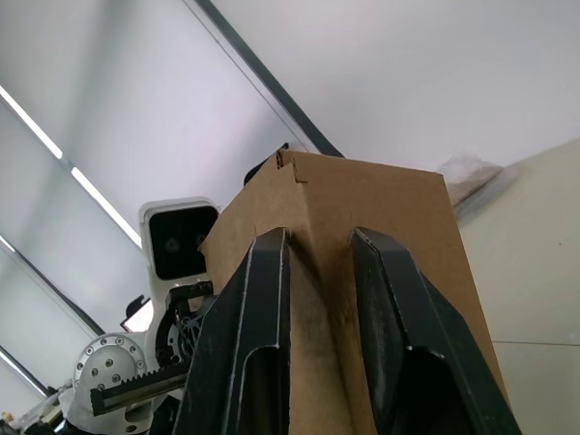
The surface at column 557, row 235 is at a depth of 16.9 inches.
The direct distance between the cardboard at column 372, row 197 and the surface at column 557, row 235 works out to 16.7 inches.
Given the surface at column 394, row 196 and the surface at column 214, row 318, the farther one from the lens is the surface at column 394, row 196.
